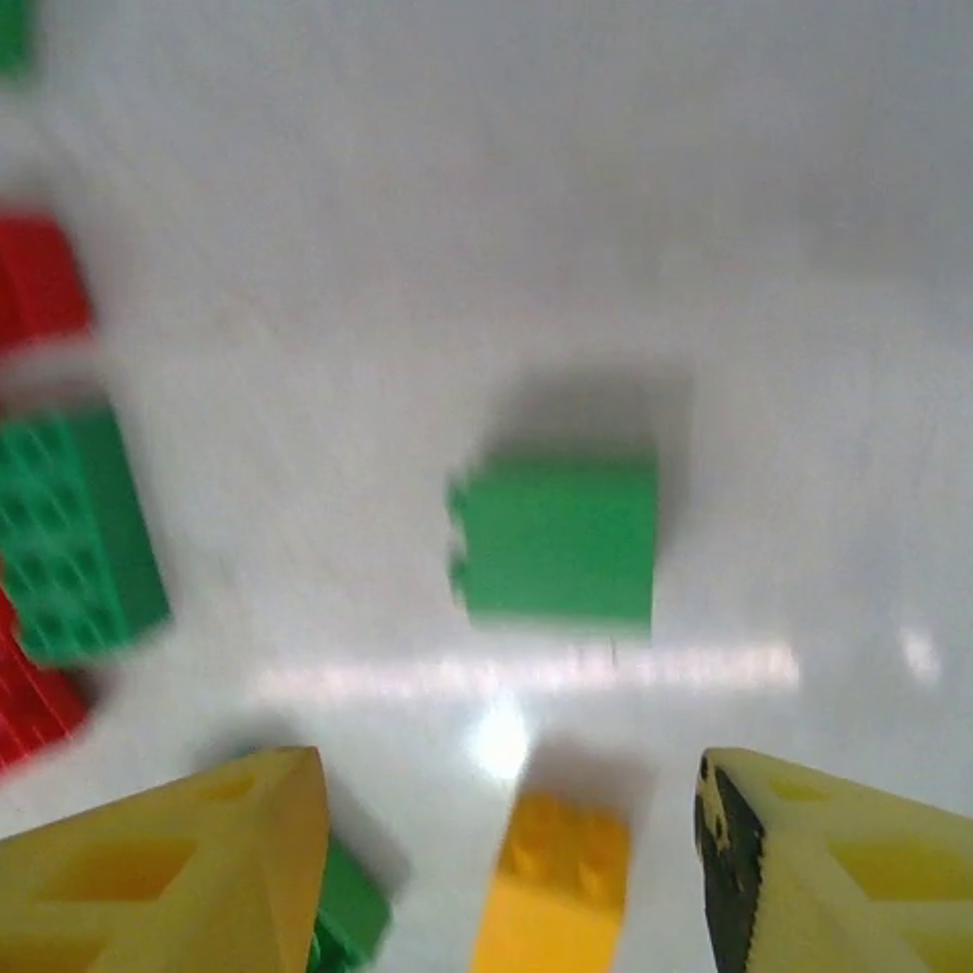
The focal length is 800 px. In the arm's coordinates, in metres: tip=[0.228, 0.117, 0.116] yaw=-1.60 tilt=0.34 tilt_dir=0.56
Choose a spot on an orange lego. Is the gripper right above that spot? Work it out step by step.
Orange lego: at (552, 892)
Where the gripper would land: (575, 599)
Gap right in the image: about -0.006 m
Gap up in the image: about -0.071 m
Image right, in the arm's axes = (cos(yaw), sin(yaw)) = (cos(-1.60), sin(-1.60)) = (-0.029, -1.000)
Image up, in the arm's axes = (-sin(yaw), cos(yaw)) = (1.000, -0.029)
Move = gap right * image right + gap up * image up = -0.006 * (-0.029, -1.000) + (-0.071) * (1.000, -0.029) = (-0.071, 0.008) m
Target = tip + move = (0.228, 0.117) + (-0.071, 0.008) = (0.157, 0.125) m
Length of the move = sqrt((-0.071)^2 + 0.008^2) = 0.071 m
Lined up (within 0.02 m)? 0.071 >= 0.02, so no
